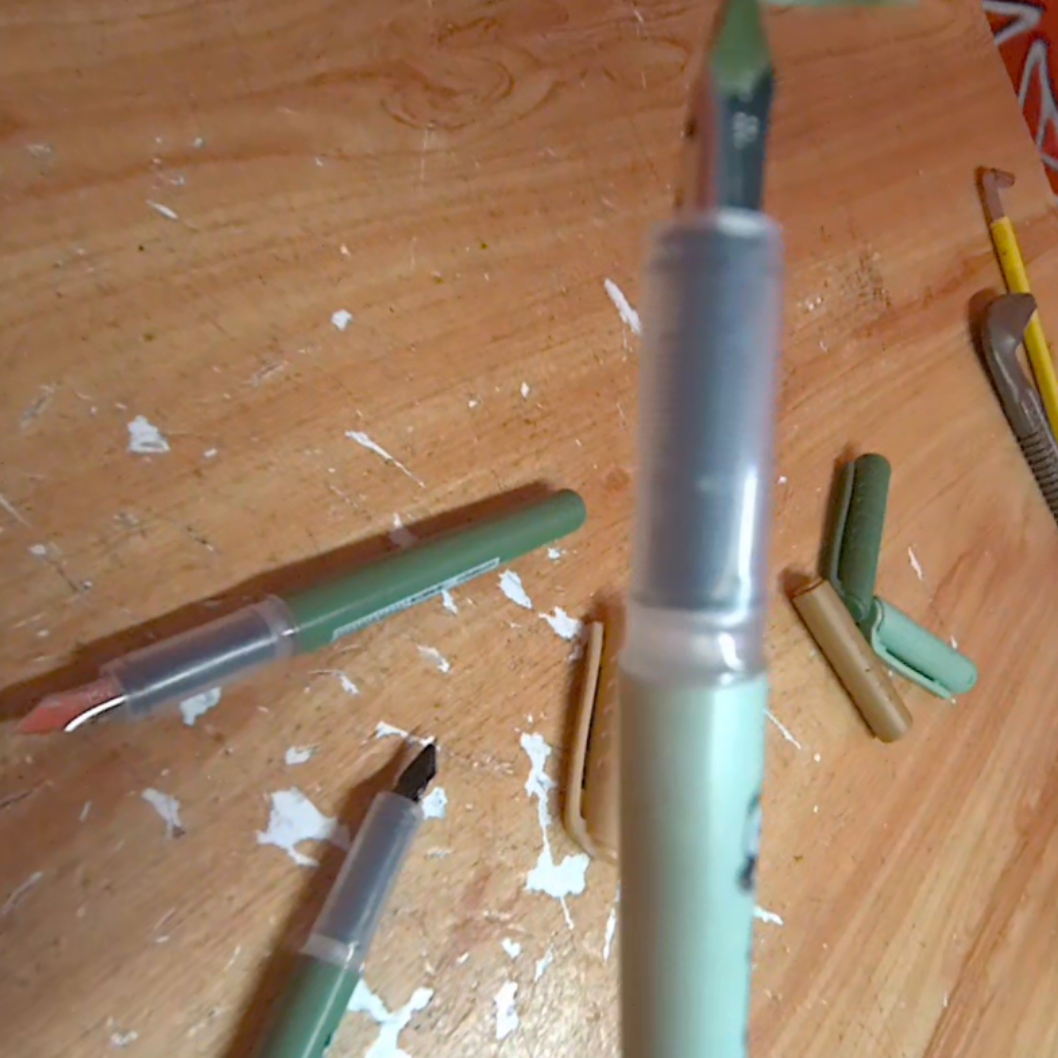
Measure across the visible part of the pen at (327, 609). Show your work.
Actual size ≈ 12.2 cm
Edges: (19, 729), (585, 509)
Size in pixels = √((585 - 19)² + (729 - 509)²) = 607 px
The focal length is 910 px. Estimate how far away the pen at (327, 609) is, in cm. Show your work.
Depth = focal length · actual size / size in pixels = 910 · 12.2 / 607 = 18.3 cm
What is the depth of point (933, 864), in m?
0.312
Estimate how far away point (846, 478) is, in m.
0.314
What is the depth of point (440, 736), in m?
0.197
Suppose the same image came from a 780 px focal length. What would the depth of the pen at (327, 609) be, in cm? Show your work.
Depth = focal length · actual size / size in pixels = 780 · 12.2 / 607 = 15.7 cm
